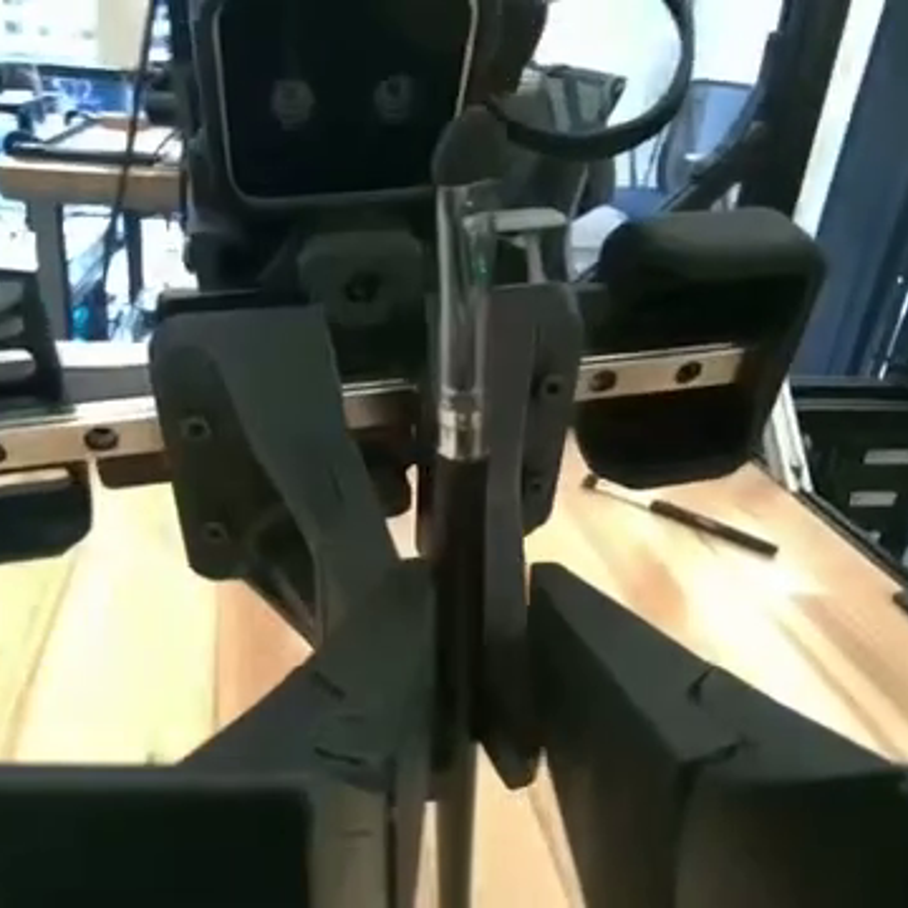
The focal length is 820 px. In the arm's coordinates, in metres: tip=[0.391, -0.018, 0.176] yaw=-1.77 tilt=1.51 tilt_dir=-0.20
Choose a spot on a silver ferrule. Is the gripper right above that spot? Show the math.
Silver ferrule: pixel (465, 203)
Where the gripper would land: (486, 604)
Error right in the image: about -0.005 m
Error up in the image: about 0.008 m
Image right, in the arm's axes = (cos(yaw), sin(yaw)) = (cos(-1.77), sin(-1.77)) = (-0.198, -0.980)
Image up, in the arm's axes = (-sin(yaw), cos(yaw)) = (0.980, -0.198)
Move = error right * image right + error up * image up = -0.005 * (-0.198, -0.980) + 0.008 * (0.980, -0.198) = (0.009, 0.003) m
Target = tip + move = (0.391, -0.018) + (0.009, 0.003) = (0.400, -0.015) m
Length of the move = sqrt(0.009^2 + 0.003^2) = 0.009 m
Lined up (within 0.02 m)? 0.009 < 0.02, so yes
